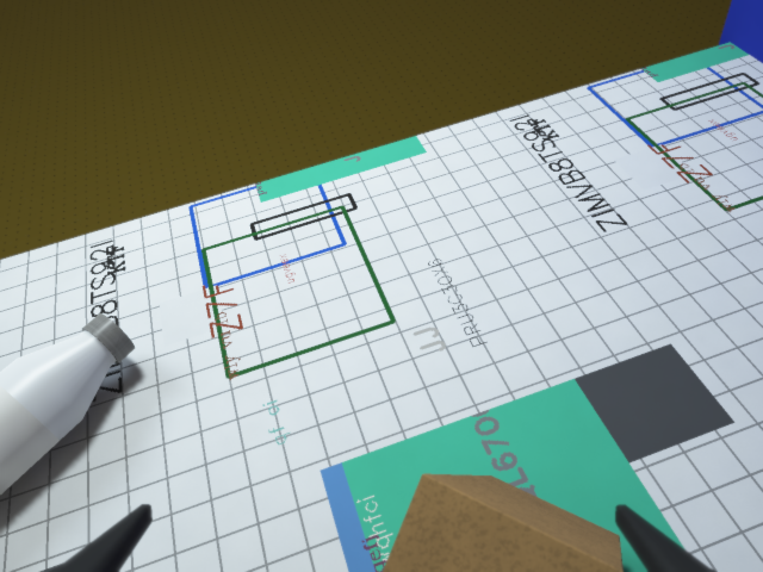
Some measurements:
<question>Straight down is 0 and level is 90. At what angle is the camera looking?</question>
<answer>Roughly 42°</answer>
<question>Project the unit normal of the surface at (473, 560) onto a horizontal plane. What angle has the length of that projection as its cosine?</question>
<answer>Roughly 63°</answer>
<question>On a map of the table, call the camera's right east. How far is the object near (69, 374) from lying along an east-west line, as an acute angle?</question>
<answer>Roughly 53°</answer>
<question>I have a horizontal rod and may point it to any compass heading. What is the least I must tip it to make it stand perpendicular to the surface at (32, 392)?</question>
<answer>Roughly 55°</answer>
